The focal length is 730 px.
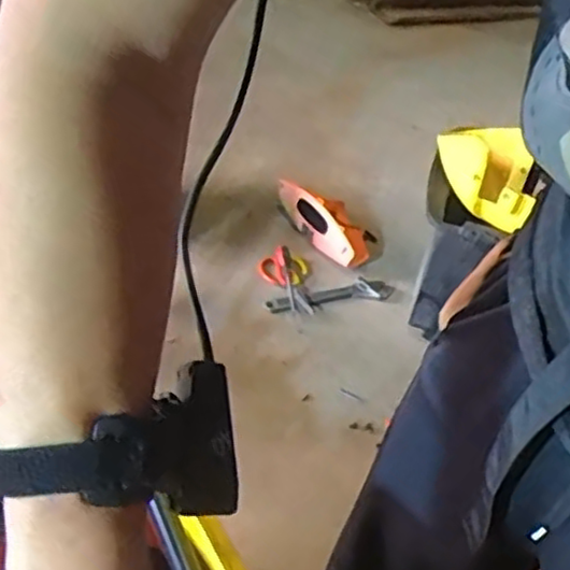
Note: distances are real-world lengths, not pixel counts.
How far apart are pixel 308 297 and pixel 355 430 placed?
13.97 inches

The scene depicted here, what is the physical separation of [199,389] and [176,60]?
0.141 meters

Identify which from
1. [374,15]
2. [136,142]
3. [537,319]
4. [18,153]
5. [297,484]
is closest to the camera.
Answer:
[18,153]

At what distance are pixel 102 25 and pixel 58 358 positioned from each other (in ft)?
0.386

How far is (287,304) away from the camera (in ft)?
5.047

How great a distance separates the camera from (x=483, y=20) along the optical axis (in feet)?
8.912

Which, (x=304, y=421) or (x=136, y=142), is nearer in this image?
(x=136, y=142)

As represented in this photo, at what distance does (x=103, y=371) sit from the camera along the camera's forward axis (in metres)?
0.276

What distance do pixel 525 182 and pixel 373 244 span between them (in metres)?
0.495

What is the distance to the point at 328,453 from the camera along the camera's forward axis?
127.3cm

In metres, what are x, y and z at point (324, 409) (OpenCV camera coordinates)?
(0.073, 0.231, 1.344)

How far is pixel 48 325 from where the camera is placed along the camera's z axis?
0.265 meters

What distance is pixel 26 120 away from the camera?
253 millimetres

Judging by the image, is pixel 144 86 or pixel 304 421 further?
pixel 304 421

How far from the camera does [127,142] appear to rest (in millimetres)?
277

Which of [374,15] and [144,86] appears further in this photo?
[374,15]

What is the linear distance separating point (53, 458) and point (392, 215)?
67.36 inches

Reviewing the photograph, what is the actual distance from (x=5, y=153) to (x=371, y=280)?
4.704 ft

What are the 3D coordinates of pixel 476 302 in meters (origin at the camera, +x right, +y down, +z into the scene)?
(0.135, 0.013, 0.514)

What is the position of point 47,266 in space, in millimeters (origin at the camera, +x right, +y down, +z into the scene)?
(-85, -7, 262)

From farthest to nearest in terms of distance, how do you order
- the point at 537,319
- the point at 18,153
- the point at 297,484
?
the point at 297,484
the point at 537,319
the point at 18,153

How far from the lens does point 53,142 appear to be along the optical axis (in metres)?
0.257

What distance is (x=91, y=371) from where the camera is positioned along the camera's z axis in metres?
0.273
